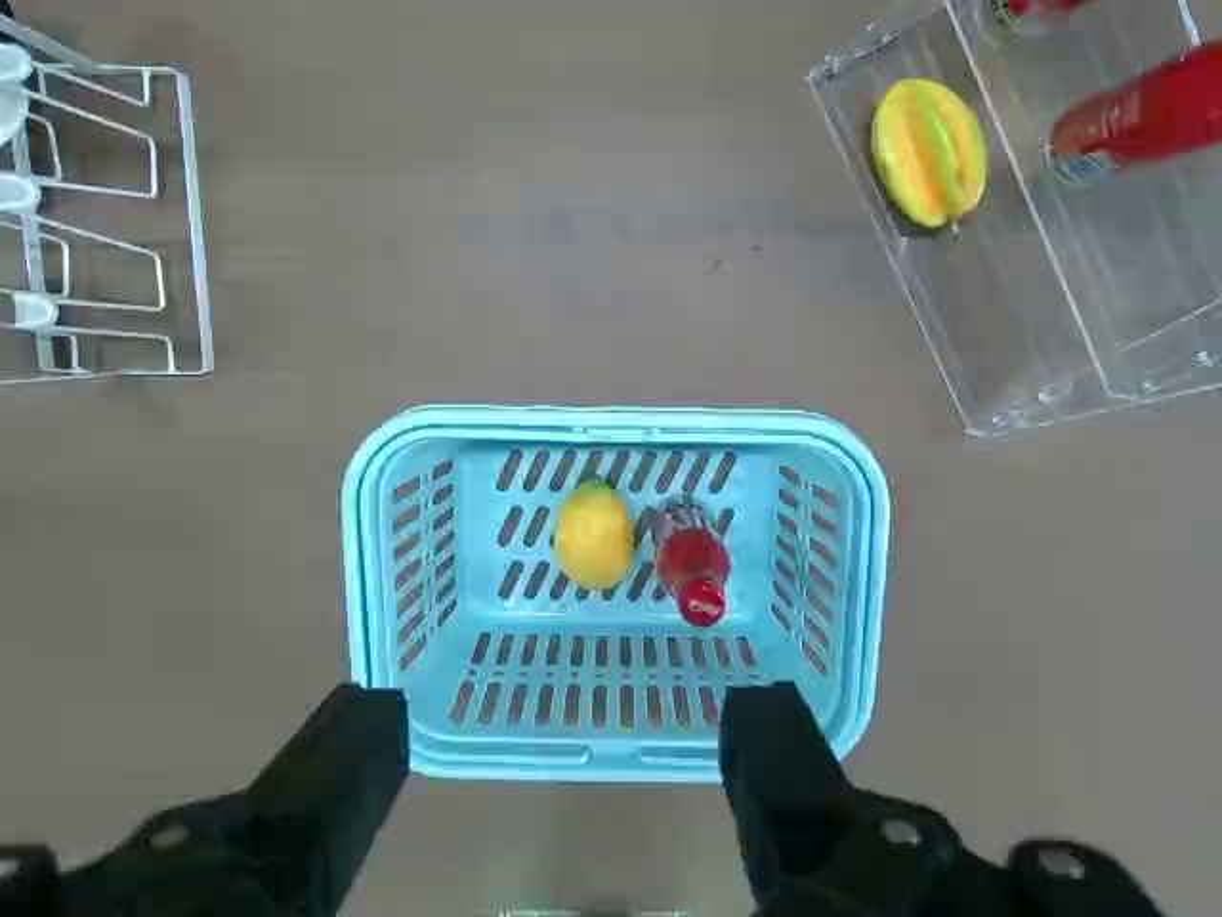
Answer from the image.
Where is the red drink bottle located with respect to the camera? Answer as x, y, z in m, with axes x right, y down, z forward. (0.047, 0.062, 0.464)
